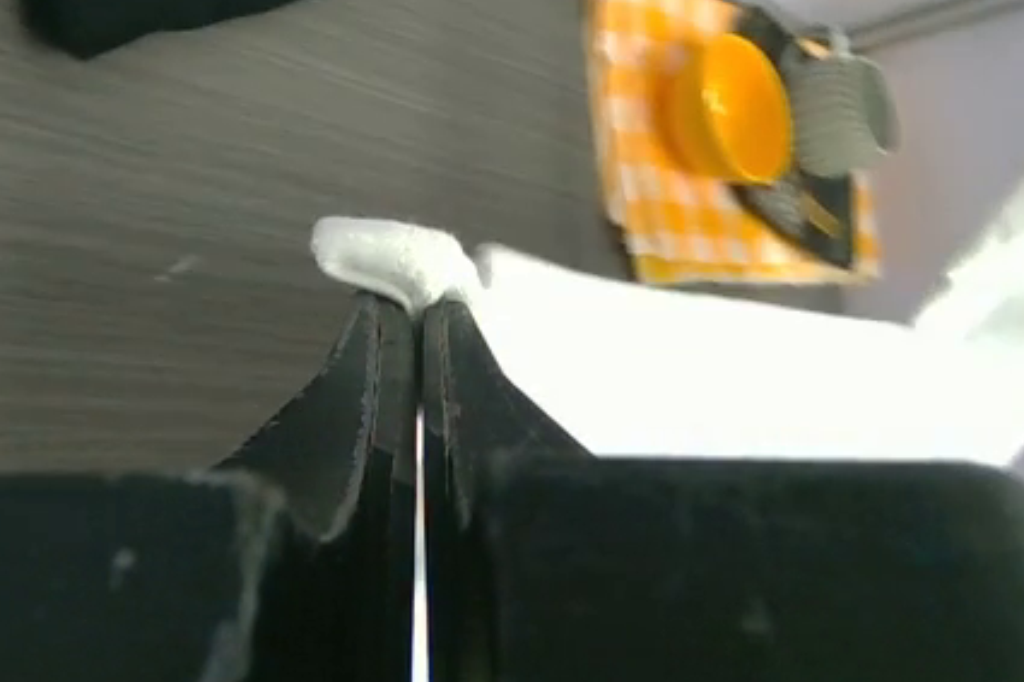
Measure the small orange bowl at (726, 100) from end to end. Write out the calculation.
Actual size ≈ 11.1 cm
Opposite edges: (727, 34), (727, 179)
Size in the image = 179 - 34 = 145 px
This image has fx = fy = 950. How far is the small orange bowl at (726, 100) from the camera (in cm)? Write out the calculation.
Distance from the camera = focal length * actual size / size in the image = 950 * 11.1 / 145 = 72.7 cm
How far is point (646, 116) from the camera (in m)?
0.70
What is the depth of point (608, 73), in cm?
67.4
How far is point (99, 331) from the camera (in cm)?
39.9
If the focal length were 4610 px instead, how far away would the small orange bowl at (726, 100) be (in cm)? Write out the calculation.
Distance from the camera = focal length * actual size / size in the image = 4610 * 11.1 / 145 = 352.9 cm
